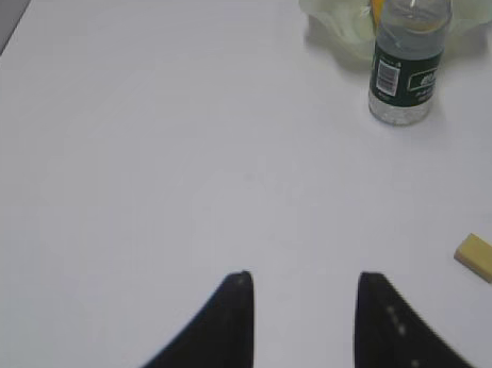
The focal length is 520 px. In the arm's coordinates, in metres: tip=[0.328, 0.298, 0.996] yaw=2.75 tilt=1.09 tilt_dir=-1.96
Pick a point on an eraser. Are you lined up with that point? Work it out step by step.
Eraser: at (481, 257)
Spot straight below the gripper: below the picture
Gap right in the picture ≈ 0.135 m
Gap up in the picture ≈ 0.154 m
Picture right, in the arm's axes = (cos(yaw), sin(yaw)) = (cos(2.75), sin(2.75)) = (-0.924, 0.382)
Picture up, in the arm's axes = (-sin(yaw), cos(yaw)) = (-0.382, -0.924)
Move = gap right · picture right + gap up · picture up = 0.135 · (-0.924, 0.382) + 0.154 · (-0.382, -0.924) = (-0.184, -0.091) m
New position = tip + move = (0.328, 0.298) + (-0.184, -0.091) = (0.144, 0.207) m
Distance to move = √((-0.184)² + (-0.091)²) = 0.205 m
Lined up (within 0.02 m)? 0.205 ≥ 0.02, so no
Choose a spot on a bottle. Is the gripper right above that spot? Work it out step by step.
Bottle: at (410, 51)
Spot straight below the gripper: below the picture
Gap right in the picture ≈ 0.091 m
Gap up in the picture ≈ 0.304 m
Picture right, in the arm's axes = (cos(yaw), sin(yaw)) = (cos(2.75), sin(2.75)) = (-0.924, 0.382)
Picture up, in the arm's axes = (-sin(yaw), cos(yaw)) = (-0.382, -0.924)
Move = gap right · picture right + gap up · picture up = 0.091 · (-0.924, 0.382) + 0.304 · (-0.382, -0.924) = (-0.200, -0.246) m
New position = tip + move = (0.328, 0.298) + (-0.200, -0.246) = (0.128, 0.052) m
Distance to move = √((-0.200)² + (-0.246)²) = 0.317 m
Lined up (within 0.02 m)? 0.317 ≥ 0.02, so no
